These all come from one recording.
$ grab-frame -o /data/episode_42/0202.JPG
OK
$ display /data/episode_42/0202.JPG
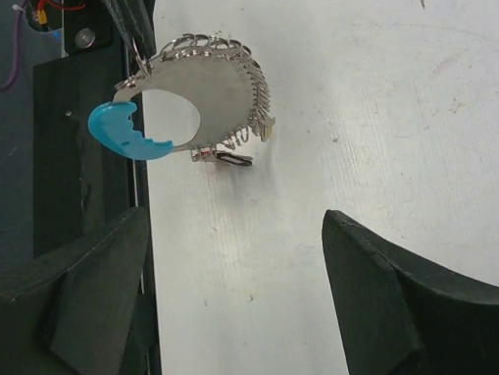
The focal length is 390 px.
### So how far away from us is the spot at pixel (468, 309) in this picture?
2.3 inches.

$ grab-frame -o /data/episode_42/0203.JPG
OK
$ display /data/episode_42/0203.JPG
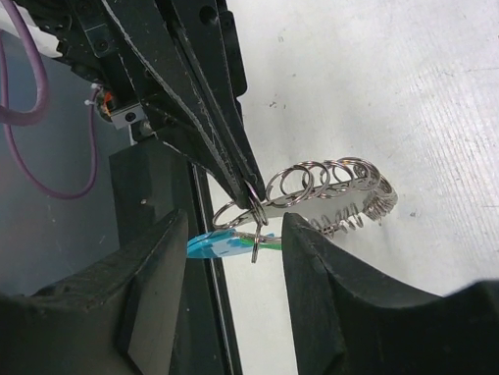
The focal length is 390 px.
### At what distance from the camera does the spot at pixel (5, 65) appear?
28.3 inches.

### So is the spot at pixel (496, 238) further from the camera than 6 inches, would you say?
Yep.

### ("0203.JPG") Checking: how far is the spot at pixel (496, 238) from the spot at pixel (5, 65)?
32.9 inches.

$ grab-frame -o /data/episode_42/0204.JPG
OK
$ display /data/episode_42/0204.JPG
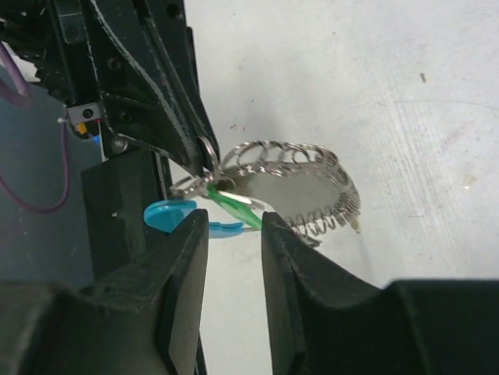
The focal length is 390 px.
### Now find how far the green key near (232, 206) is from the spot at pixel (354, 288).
4.2 inches.

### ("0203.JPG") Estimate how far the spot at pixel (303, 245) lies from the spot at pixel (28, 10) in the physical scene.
11.0 inches.

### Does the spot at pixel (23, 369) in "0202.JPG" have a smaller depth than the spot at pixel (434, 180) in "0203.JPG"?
Yep.

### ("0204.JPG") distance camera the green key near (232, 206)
6.9 inches.

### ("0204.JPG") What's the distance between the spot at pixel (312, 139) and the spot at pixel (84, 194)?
14.4 inches.

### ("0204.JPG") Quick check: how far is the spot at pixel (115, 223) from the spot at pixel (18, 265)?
8.5 inches.

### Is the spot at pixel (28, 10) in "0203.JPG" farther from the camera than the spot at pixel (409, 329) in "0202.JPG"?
Yep.

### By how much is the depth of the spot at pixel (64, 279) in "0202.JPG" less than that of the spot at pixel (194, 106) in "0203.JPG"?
3.1 inches.

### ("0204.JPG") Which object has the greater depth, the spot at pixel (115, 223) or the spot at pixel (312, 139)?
The spot at pixel (115, 223).

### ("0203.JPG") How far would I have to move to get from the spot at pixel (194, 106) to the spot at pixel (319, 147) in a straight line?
11.6 inches.

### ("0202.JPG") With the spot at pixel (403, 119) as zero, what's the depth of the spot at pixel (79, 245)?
-12.0 inches.

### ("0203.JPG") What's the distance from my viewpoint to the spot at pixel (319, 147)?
17.1 inches.

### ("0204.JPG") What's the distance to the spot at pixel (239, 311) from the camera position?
19.0 inches.

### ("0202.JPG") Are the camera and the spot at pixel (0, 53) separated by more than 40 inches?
Nope.

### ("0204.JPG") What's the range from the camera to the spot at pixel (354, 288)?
2.9 inches.

